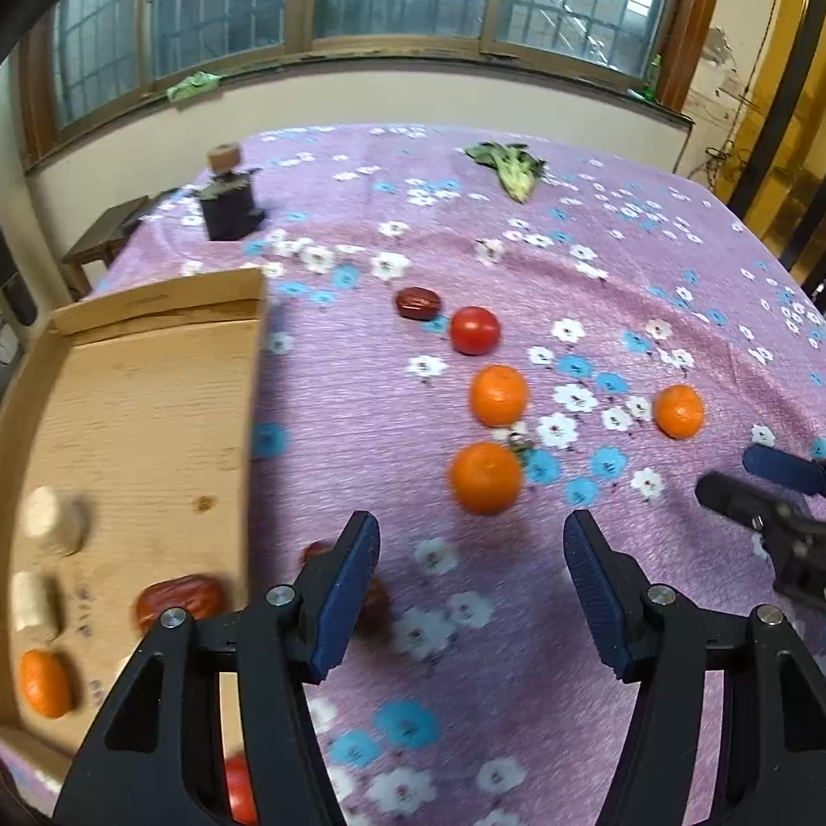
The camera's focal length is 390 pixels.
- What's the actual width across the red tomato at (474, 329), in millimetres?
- The red tomato at (474, 329): about 31mm.
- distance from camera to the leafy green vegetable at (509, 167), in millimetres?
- Somewhere near 402mm.
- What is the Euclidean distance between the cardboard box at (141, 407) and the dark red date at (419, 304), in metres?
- Best guess: 0.192m.
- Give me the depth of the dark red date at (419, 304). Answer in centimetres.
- Somewhere near 24.3cm.
